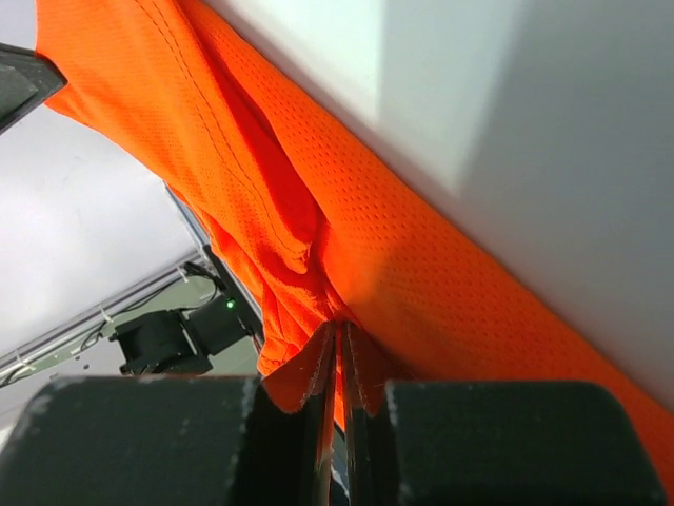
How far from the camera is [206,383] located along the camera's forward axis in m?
0.036

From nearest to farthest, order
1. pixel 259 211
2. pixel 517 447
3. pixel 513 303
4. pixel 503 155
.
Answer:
pixel 517 447, pixel 503 155, pixel 513 303, pixel 259 211

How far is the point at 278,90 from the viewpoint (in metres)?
0.116

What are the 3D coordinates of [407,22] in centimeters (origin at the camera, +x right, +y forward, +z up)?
(1.0, 6.2, 3.5)

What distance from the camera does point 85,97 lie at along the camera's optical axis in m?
0.194

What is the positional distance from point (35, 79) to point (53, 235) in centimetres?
50.0

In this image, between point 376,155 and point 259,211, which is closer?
point 376,155

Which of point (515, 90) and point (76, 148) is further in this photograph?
point (76, 148)

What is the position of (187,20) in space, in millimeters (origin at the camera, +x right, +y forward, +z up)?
(-48, 129, 75)

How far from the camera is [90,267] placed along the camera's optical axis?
667mm

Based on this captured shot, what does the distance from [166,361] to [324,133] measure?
421 millimetres

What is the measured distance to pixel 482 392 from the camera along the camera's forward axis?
0.037 metres

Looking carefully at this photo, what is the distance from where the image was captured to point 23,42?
1.455 ft

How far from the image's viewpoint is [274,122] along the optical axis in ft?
0.400

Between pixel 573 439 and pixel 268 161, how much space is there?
0.389ft

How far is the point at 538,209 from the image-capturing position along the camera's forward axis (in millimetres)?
59

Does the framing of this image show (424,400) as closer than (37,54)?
Yes

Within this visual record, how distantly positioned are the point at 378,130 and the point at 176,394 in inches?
2.60

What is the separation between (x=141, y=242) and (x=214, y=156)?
602 mm

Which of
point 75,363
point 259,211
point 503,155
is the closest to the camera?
point 503,155

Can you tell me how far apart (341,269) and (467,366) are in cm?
4.8

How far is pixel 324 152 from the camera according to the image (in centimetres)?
11.1

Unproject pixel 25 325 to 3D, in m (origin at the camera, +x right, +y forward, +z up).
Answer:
(-0.522, 0.674, -0.117)
